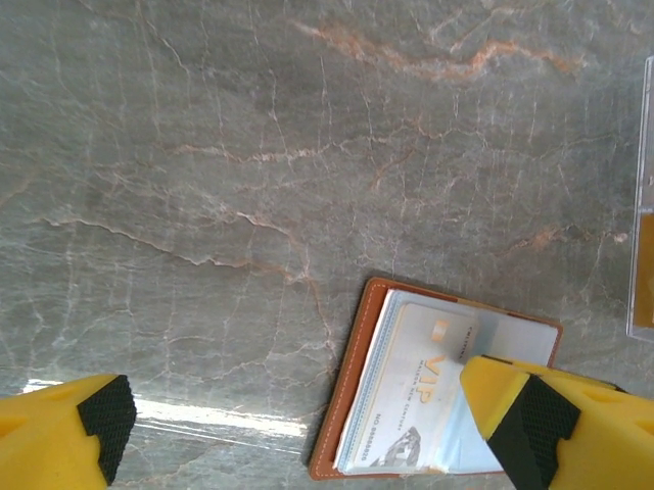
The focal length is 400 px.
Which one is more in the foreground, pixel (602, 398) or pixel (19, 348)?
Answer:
pixel (602, 398)
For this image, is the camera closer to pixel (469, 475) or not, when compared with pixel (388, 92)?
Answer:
no
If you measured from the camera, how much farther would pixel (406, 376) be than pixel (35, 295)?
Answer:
2.6 inches
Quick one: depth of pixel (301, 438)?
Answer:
7.7 inches
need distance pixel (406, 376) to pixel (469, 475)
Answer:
4.2 inches
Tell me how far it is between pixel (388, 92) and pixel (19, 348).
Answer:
6.9 inches
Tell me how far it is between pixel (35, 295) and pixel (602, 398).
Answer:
6.5 inches
